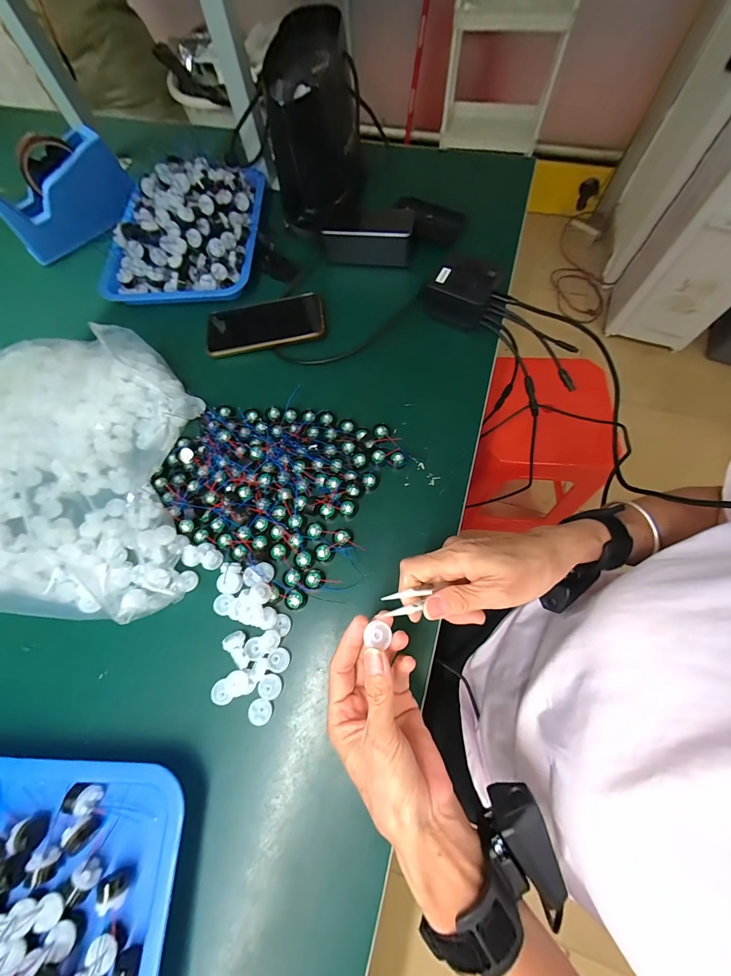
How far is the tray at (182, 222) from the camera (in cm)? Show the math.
Edges: (112, 231), (259, 231)
True span ≈ 21.3 cm
Span in pixels = 259 - 112 = 147 px
Focal length ≈ 340 px
Distance = focal length × true span / span in pixels = 340 × 21.3 / 147 = 49.3 cm
